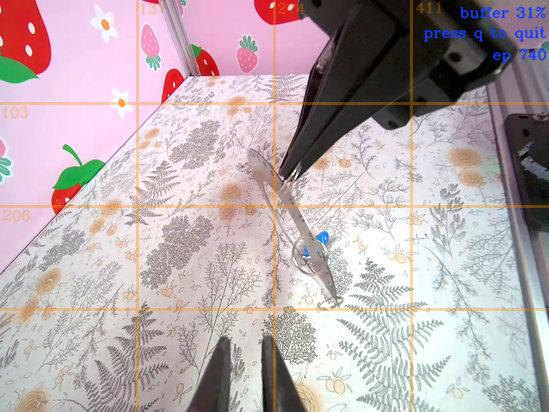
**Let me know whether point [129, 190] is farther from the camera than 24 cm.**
Yes

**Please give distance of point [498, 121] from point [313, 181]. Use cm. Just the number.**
30.0

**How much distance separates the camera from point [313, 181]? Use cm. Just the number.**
39.0

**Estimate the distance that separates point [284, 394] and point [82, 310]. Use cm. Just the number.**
37.7

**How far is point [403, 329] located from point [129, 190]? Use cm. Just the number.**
48.7

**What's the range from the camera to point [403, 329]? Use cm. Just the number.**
25.4

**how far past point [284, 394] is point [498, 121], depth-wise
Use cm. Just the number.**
35.2

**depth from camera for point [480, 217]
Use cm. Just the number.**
32.2

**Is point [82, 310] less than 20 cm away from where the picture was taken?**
No

